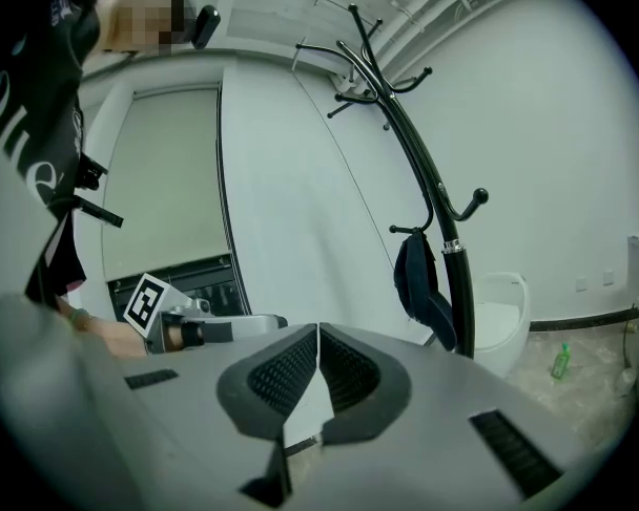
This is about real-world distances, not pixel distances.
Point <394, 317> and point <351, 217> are 73.8 centimeters apart.
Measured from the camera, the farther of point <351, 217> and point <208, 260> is point <351, 217>.
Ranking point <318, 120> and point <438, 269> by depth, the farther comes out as point <438, 269>.
